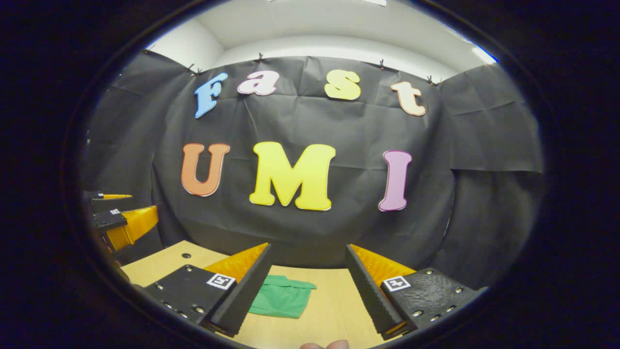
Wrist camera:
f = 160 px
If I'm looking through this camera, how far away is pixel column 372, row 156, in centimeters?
66
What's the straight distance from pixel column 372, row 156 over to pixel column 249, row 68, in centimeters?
98
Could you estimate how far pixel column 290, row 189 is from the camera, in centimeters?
64
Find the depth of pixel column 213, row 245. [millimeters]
610
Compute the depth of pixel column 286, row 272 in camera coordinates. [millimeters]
578
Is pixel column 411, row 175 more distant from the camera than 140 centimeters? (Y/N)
N
